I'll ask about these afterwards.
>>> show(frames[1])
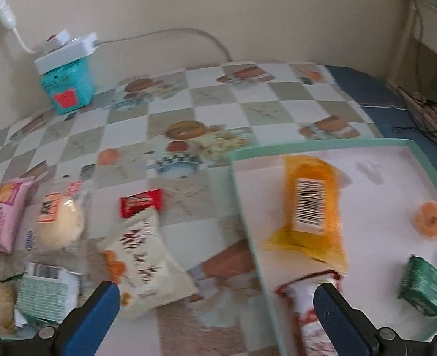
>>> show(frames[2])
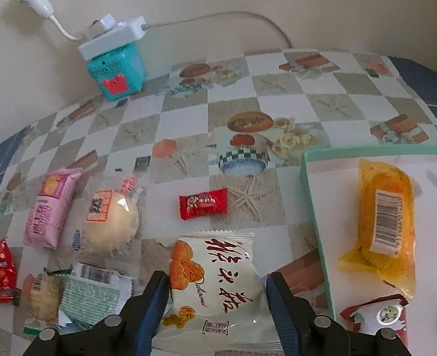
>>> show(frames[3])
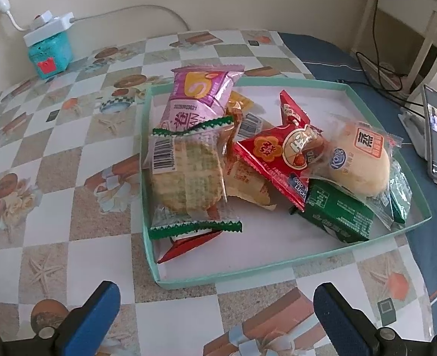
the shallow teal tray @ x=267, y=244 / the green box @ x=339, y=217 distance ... 6.7 cm
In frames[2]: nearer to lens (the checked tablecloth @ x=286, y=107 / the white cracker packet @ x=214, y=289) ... the white cracker packet
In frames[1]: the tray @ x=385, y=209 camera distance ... 21.8 cm
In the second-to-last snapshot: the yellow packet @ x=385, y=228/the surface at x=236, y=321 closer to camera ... the surface at x=236, y=321
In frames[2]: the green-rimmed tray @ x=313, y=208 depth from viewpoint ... 16.9 cm
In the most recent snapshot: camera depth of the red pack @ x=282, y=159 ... 17.1 cm
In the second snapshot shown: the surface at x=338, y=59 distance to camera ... 33.5 cm
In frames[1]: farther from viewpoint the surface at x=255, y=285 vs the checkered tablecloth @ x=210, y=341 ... the surface at x=255, y=285
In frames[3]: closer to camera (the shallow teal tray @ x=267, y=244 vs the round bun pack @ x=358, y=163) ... the round bun pack
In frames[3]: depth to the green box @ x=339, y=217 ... 17.6 cm
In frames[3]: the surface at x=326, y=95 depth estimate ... 31.7 cm
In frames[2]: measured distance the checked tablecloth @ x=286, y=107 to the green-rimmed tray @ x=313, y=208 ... 15.9 cm
